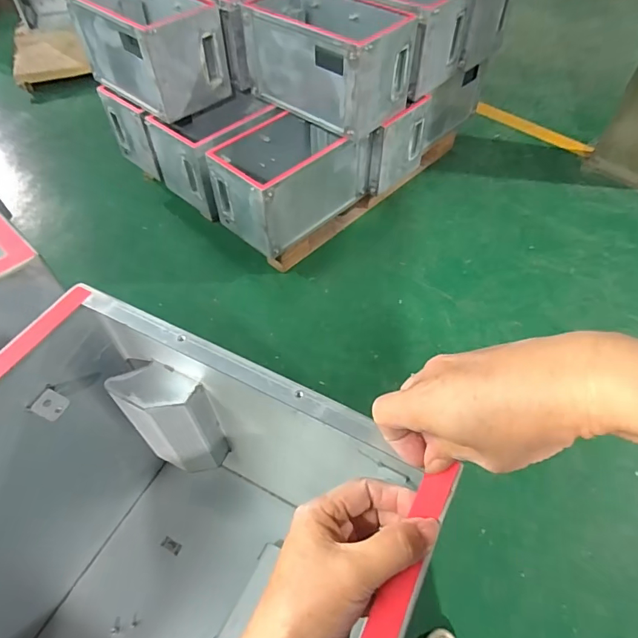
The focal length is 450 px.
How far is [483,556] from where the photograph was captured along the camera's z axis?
1.166 m

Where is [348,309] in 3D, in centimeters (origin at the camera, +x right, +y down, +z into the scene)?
(10.9, -3.5, 169.1)

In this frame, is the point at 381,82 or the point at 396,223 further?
the point at 396,223

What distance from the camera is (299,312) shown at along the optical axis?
169.5 cm

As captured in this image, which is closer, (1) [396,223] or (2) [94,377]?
(2) [94,377]

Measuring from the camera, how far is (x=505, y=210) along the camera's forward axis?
1903 millimetres

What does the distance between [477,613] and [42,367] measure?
3.831ft

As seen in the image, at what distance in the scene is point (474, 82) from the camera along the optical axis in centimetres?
211.7

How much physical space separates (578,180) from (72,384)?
2.397 metres

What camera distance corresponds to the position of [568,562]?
1161 mm

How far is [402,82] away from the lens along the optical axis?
1.601 m

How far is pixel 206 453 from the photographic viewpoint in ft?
1.485

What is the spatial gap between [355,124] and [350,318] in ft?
2.204

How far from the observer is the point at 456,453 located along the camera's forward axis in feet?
0.773

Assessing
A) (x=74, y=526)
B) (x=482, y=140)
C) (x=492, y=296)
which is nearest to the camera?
(x=74, y=526)

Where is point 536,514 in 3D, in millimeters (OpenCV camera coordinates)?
(586, 526, 1224)

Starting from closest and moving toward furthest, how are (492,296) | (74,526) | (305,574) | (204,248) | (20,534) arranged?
(305,574), (20,534), (74,526), (492,296), (204,248)

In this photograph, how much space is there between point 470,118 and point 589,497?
180.2 cm

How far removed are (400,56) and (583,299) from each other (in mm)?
1126

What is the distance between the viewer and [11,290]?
1.194 ft

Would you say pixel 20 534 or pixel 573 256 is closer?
pixel 20 534

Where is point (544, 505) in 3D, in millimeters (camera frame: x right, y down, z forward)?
(611, 504, 1231)

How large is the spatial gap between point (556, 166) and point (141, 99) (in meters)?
1.873
